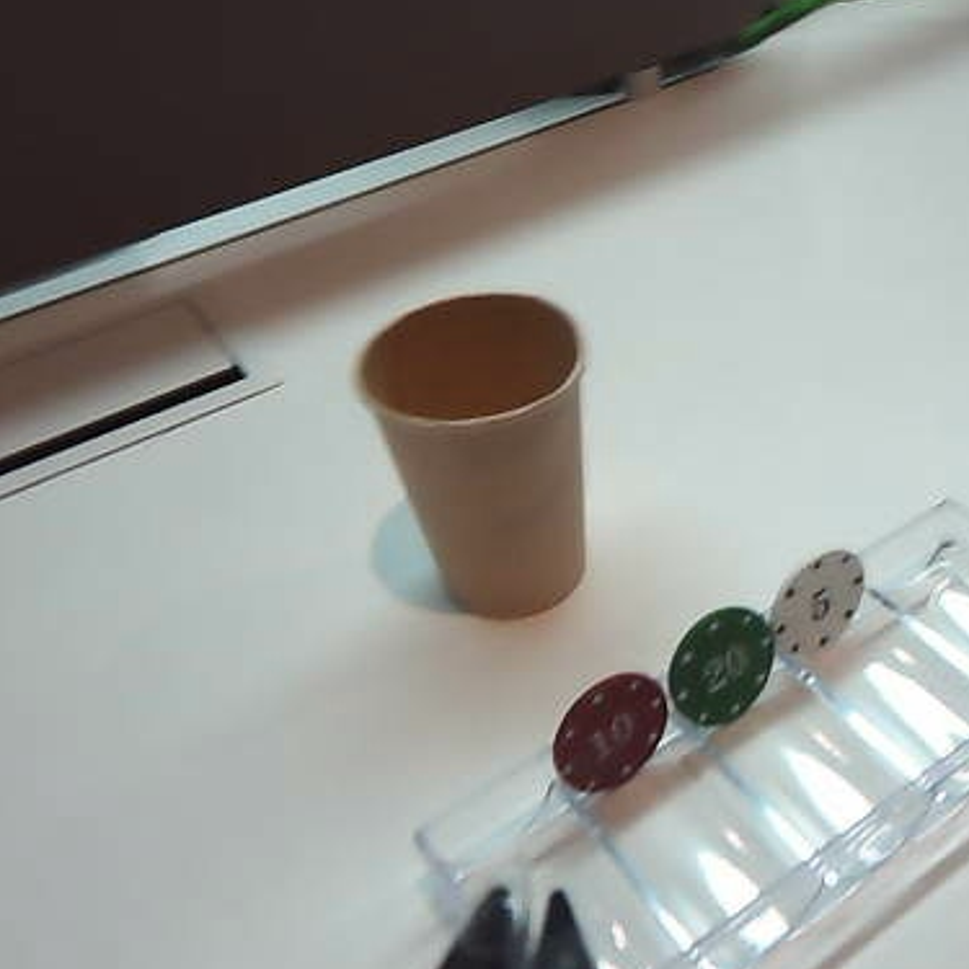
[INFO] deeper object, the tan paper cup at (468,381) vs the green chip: the tan paper cup
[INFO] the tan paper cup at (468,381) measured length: 11 centimeters
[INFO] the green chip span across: 4 centimeters
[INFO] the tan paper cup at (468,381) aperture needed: 6 centimeters
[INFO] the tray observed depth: 33 centimeters
